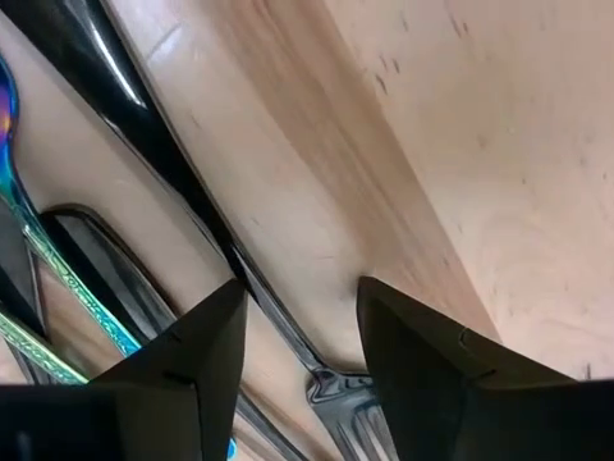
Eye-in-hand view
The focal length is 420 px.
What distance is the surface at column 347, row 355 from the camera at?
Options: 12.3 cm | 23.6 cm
12.3 cm
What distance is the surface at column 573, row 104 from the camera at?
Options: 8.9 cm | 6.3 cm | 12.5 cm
8.9 cm
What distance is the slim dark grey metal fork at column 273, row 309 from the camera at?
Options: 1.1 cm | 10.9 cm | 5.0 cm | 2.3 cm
10.9 cm
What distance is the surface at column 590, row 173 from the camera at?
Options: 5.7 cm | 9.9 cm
9.9 cm
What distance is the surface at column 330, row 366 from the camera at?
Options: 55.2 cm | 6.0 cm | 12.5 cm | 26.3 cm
12.5 cm
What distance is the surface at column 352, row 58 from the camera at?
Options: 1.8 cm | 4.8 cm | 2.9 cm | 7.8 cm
7.8 cm
